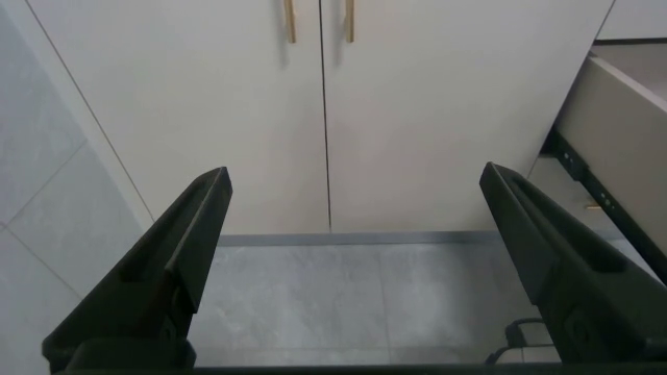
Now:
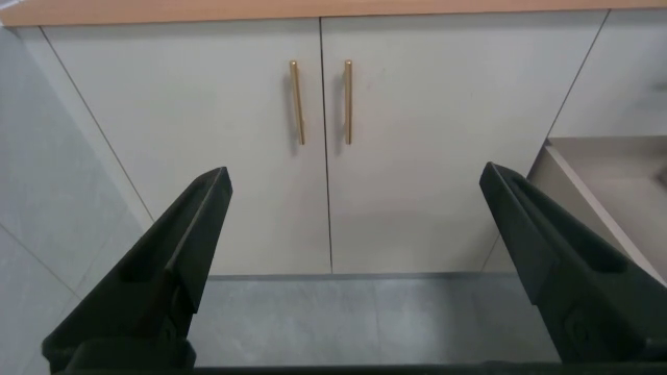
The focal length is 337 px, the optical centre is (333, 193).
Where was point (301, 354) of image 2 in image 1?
[294, 324]
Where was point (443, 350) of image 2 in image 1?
[455, 321]
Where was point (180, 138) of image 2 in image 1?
[144, 39]
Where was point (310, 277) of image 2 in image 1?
[305, 241]
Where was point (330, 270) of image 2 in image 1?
[329, 229]
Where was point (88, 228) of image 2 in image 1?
[28, 151]
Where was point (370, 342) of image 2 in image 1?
[374, 310]
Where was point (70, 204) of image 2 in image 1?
out of view
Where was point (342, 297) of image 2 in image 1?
[342, 263]
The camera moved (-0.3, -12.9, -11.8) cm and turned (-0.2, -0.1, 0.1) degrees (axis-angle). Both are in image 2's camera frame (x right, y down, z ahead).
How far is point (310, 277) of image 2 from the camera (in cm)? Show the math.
Match in image 1: (305, 241)
Lens distortion: small
Corrected for the turn = (305, 241) rotated by (0.2, 0.1, -0.1) degrees = (306, 240)
Parallax in y = 240 - 277 = -37 px
Pixels from centre = 240 - 193 = 47 px
Depth = (focal length · move down - pixels from centre · move ahead) / parallax = (337 · (-12.9) - 47 · (-11.8)) / (-37) = (-4347.3 - (-554.6)) / (-37) = -3792.7 / (-37) = 102.5 cm
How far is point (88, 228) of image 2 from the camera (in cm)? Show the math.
Match in image 1: (28, 151)
Lens distortion: too large to triangulate
Depth by eye ≈ 60.6 cm
